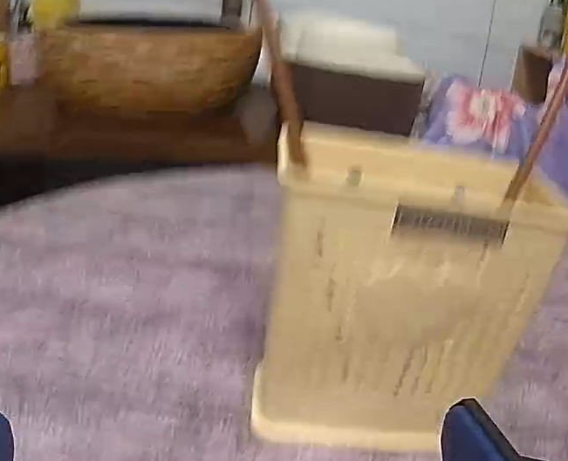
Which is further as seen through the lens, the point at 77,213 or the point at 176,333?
the point at 77,213

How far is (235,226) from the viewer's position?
0.501 metres

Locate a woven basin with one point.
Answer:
[152,72]

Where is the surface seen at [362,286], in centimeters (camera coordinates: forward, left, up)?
(23.4, -3.5, -2.4)

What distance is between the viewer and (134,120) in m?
0.784

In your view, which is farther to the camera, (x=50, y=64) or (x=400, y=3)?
(x=400, y=3)

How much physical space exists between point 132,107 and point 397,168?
0.578m

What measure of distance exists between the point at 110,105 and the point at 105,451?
614 millimetres

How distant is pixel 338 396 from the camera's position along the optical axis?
0.269 m

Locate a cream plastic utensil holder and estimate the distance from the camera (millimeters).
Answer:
[409,307], 239 millimeters

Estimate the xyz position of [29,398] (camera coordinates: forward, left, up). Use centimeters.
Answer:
(27.4, 14.6, -9.7)

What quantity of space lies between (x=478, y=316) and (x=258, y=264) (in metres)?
0.235

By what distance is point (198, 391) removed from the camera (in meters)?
0.305

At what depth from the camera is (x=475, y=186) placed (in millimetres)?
283

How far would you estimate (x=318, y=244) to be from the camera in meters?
0.225

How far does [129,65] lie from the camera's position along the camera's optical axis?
71.3cm

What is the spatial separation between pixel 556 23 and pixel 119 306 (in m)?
1.257

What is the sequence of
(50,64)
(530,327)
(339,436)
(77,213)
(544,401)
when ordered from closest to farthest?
1. (339,436)
2. (544,401)
3. (530,327)
4. (77,213)
5. (50,64)

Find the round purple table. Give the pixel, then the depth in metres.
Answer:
[85, 334], 0.335 metres

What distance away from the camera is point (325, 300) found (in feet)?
0.784
